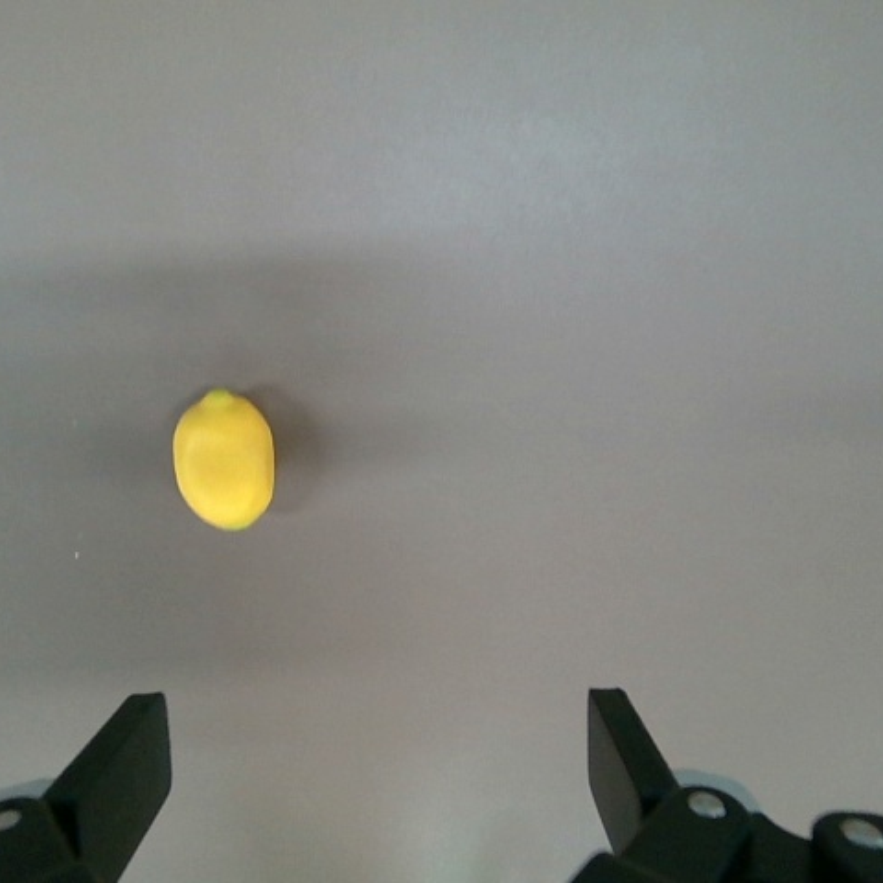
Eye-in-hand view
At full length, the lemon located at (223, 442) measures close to 8.6 centimetres.
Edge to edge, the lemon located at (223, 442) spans 5.9 centimetres.
